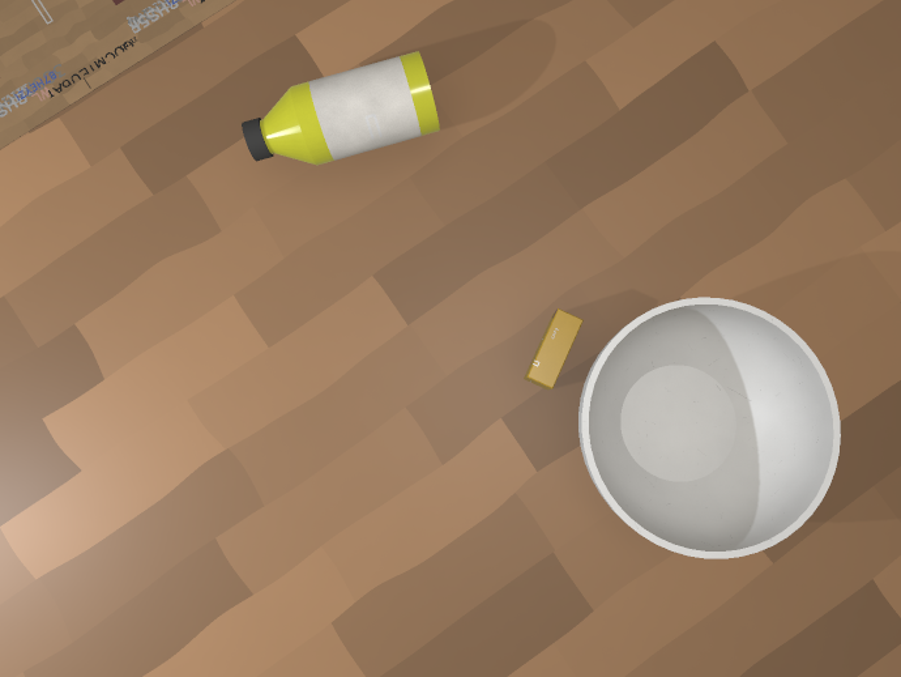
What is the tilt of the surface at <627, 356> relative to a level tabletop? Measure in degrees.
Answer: 51
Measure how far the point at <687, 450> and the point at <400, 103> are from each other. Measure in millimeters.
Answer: 337
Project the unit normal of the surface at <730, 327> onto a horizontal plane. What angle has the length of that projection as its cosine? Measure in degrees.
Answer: 22
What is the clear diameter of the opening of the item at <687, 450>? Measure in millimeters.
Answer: 162
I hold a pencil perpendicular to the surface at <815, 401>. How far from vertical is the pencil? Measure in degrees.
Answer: 84
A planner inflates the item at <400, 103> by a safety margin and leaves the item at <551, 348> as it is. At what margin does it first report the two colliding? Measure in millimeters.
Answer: 166
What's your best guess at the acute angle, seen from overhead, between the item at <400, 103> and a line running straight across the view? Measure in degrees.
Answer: 16
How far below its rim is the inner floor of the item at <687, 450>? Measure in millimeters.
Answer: 72
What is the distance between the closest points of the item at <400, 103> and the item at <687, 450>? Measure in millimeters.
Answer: 206
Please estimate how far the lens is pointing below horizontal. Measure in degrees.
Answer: 84
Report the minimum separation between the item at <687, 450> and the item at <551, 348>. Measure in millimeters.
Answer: 20
